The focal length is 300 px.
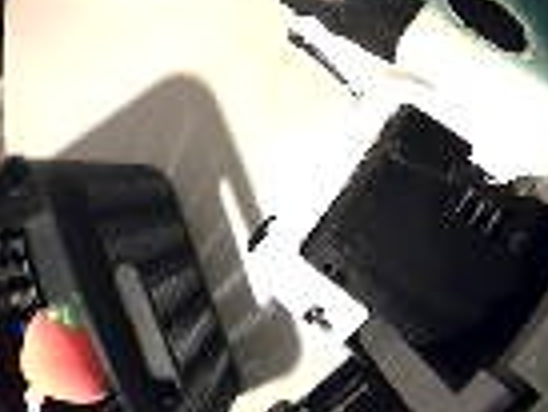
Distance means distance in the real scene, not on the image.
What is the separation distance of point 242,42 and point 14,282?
0.477m

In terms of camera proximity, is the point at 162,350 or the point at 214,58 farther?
the point at 162,350

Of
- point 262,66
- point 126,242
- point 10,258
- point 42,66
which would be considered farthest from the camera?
point 10,258

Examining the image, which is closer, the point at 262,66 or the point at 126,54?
the point at 262,66

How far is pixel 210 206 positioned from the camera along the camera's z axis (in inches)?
10.33

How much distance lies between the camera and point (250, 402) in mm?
288

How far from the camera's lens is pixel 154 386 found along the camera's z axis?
169 millimetres

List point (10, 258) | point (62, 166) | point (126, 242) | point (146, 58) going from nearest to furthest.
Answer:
point (62, 166)
point (126, 242)
point (146, 58)
point (10, 258)

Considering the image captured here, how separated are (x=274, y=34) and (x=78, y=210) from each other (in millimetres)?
194

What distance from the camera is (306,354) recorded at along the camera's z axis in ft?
0.847

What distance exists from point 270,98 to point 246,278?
153mm

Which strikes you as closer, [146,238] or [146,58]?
[146,238]

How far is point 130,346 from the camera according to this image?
0.531 feet

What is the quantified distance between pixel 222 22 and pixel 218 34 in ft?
0.037

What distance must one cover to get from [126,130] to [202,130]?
0.309 feet

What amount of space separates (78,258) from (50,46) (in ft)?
1.147

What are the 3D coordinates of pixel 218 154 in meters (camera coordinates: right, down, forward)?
(-0.047, -0.044, 0.250)

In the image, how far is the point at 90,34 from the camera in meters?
0.273

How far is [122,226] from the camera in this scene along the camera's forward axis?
19.4cm

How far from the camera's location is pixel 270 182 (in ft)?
0.791

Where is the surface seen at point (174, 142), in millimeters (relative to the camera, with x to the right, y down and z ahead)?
(-91, -58, 263)

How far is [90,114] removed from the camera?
0.292 m

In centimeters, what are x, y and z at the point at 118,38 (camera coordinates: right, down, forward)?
(-16.4, -18.0, 26.2)
